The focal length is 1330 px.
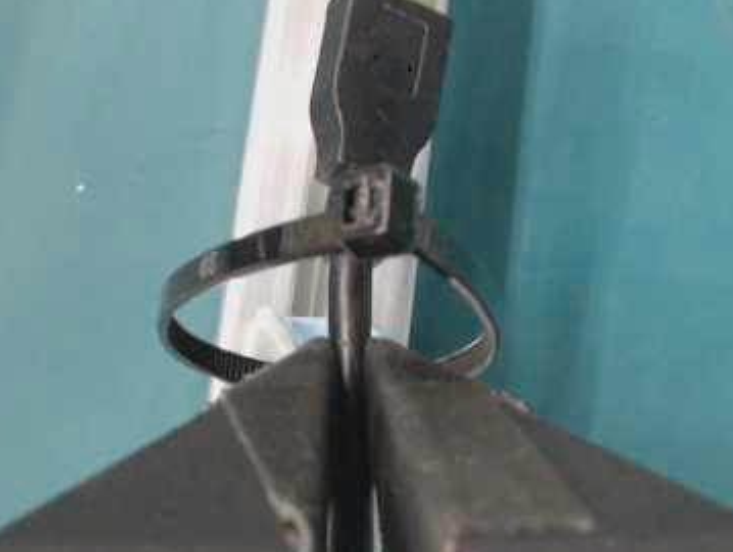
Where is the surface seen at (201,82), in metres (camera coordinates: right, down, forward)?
(-0.031, -0.036, 0.249)

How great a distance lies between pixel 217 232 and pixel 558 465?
14.1 cm

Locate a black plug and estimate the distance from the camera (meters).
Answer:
[380,60], 0.149 meters

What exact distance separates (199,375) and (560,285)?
0.224 ft

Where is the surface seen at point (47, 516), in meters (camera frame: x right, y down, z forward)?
(-0.024, 0.018, 0.098)

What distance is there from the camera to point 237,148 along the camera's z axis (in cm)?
24.5

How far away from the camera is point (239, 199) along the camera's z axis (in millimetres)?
222

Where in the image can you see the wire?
[350,358]

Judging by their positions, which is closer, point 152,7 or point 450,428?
point 450,428

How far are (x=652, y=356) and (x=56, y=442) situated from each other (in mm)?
108

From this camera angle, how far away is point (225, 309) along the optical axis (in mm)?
202

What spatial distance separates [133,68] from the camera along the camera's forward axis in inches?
9.77

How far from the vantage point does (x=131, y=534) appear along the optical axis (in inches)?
3.74

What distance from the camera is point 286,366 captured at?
5.57 inches

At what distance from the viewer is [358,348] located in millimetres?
139

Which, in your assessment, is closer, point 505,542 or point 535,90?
point 505,542

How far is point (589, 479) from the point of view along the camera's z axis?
0.11m

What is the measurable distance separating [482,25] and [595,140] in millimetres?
31

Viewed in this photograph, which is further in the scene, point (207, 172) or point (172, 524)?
point (207, 172)
